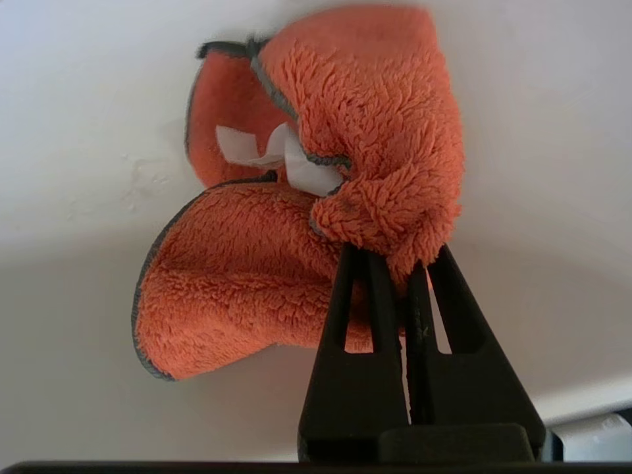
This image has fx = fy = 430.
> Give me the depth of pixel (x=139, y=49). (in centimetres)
20.3 cm
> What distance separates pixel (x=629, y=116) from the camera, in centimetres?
17.9 cm
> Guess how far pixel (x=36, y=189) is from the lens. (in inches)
8.8 in
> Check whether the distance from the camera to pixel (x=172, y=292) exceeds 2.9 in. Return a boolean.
True
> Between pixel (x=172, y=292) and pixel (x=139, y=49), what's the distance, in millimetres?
121 mm
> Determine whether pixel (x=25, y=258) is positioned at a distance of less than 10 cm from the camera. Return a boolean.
False
